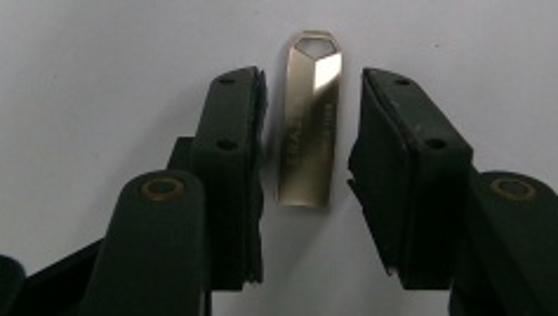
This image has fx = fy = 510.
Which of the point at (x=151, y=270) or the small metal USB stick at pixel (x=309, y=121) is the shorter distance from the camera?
the point at (x=151, y=270)
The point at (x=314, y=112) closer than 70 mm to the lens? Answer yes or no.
No.
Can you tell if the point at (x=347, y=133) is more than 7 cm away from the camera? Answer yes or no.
Yes.
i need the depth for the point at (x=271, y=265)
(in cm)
Around 11.8 cm.
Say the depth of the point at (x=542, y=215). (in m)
Close to 0.064 m.
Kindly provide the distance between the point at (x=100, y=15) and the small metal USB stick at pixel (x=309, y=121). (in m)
About 0.052 m.
